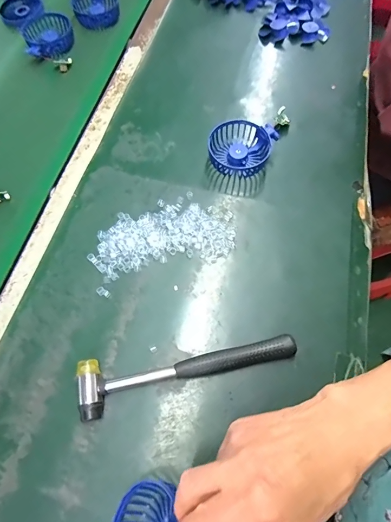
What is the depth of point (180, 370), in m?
0.354
